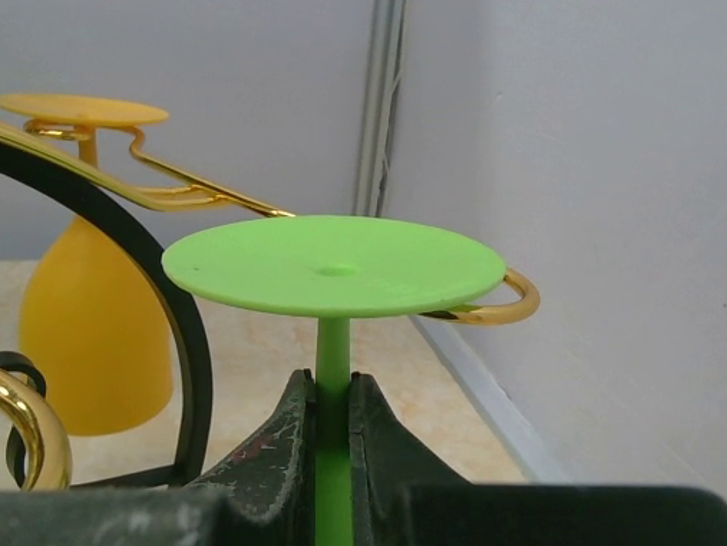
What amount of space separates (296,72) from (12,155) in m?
0.628

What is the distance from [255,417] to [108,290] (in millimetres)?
217

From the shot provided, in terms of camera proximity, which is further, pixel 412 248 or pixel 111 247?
pixel 111 247

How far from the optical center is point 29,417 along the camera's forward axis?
170 millimetres

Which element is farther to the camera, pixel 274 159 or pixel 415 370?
pixel 274 159

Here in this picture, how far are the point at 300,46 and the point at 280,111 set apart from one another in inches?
3.31

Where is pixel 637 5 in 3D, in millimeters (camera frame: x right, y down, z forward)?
(178, -174, 375)

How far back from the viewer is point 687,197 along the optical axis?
1.110 ft

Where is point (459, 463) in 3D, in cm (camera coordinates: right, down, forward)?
(7.6, 15.1, 43.7)

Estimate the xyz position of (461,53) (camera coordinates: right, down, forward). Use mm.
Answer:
(102, -229, 602)

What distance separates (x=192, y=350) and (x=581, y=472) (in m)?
0.333

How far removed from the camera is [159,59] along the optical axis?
0.693 meters

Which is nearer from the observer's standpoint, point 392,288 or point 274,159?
point 392,288

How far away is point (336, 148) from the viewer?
0.798 meters

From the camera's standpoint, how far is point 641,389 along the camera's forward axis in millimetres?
371

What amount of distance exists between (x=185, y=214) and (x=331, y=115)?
24.1 cm

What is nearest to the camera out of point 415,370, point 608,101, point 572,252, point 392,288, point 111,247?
point 392,288

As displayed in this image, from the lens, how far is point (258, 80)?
2.407ft

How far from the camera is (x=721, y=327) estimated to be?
315 millimetres

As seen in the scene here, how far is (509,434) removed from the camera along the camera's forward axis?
0.482 metres

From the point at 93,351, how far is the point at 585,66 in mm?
384

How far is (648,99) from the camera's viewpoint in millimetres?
367

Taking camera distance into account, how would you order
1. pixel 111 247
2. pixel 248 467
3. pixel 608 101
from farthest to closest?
pixel 608 101, pixel 111 247, pixel 248 467
